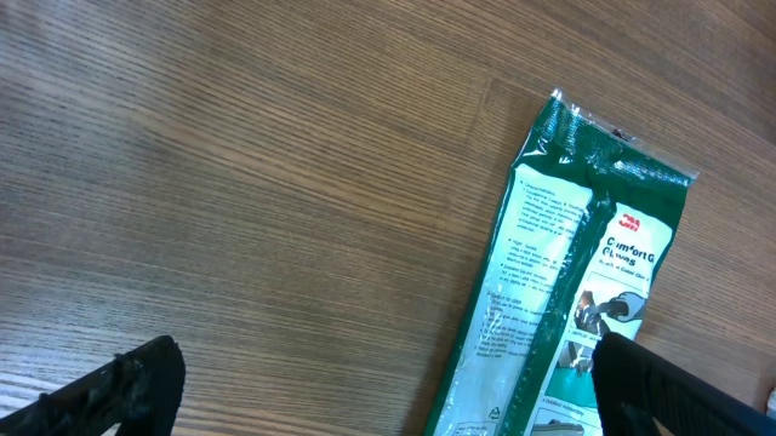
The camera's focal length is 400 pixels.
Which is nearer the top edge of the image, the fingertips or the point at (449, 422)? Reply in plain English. The fingertips are nearer the top of the image than the point at (449, 422).
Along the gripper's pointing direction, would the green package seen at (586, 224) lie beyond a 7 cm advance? Yes
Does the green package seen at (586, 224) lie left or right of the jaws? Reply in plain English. To bring the tool in line with the green package seen at (586, 224), nudge it right.
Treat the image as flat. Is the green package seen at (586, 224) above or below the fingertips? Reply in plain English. In the image, the green package seen at (586, 224) is above the fingertips.
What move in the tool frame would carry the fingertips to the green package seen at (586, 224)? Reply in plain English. The fingertips will meet the green package seen at (586, 224) after a gripper-frame move of 12.3 cm to the right, 3.7 cm down and 14.5 cm forward.
